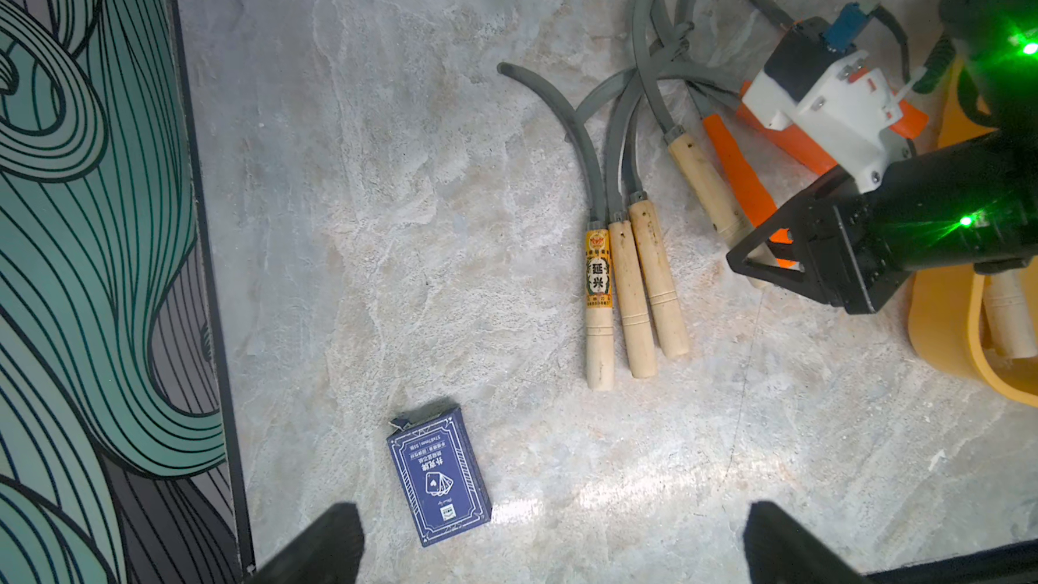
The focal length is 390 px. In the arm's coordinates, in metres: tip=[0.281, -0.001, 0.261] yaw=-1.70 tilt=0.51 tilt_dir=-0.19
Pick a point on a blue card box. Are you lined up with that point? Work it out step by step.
Blue card box: pixel (439, 477)
Going straight down, the gripper lands at: (543, 367)
Gap right in the picture ≈ -0.086 m
Gap up in the picture ≈ -0.082 m
Picture right, in the arm's axes = (cos(yaw), sin(yaw)) = (cos(-1.70), sin(-1.70)) = (-0.129, -0.992)
Picture up, in the arm's axes = (-sin(yaw), cos(yaw)) = (0.992, -0.129)
Move = gap right × picture right + gap up × picture up = -0.086 × (-0.129, -0.992) + (-0.082) × (0.992, -0.129) = (-0.070, 0.096) m
Goal = tip + move = (0.281, -0.001) + (-0.070, 0.096) = (0.211, 0.095) m
Length of the move = √((-0.070)² + 0.096²) = 0.119 m
Lined up (within 0.02 m)? 0.119 ≥ 0.02, so no
